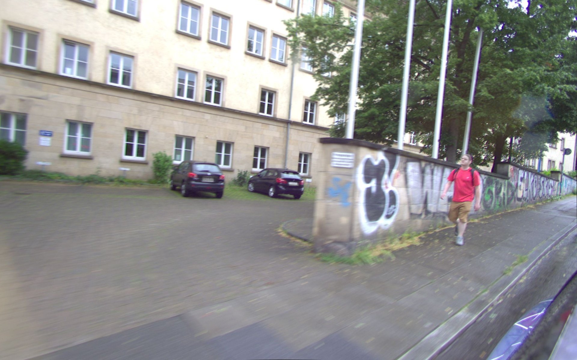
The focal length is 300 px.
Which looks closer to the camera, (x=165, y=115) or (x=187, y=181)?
(x=187, y=181)

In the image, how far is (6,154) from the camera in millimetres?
13453

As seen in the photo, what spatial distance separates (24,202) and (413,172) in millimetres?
10173

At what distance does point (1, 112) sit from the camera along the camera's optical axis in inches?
562

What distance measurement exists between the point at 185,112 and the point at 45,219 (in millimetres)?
12447

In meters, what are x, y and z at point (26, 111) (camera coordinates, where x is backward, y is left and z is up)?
(-14.35, 12.41, 3.03)

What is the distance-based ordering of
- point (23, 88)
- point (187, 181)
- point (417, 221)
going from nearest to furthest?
point (417, 221)
point (187, 181)
point (23, 88)

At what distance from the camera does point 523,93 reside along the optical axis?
862 centimetres

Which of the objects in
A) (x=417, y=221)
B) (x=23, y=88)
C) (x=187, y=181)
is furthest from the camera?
(x=23, y=88)

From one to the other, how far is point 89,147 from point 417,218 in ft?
54.5

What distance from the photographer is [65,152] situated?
15.4 metres

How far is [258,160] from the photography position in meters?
25.7

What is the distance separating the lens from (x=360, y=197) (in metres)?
4.94

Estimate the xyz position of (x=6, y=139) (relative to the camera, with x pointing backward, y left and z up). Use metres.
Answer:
(-13.61, 12.68, 1.61)

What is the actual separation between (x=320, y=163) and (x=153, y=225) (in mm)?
4139

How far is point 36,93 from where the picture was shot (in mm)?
14493

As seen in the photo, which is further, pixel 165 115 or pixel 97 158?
pixel 165 115

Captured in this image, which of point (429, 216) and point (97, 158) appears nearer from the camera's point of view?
point (429, 216)

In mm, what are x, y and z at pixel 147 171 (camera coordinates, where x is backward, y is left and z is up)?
(-17133, 7894, 280)

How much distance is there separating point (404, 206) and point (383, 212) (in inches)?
33.0

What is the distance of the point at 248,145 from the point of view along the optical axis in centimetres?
2020

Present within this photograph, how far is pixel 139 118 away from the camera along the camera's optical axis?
16791 millimetres

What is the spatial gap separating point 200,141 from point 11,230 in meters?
13.6
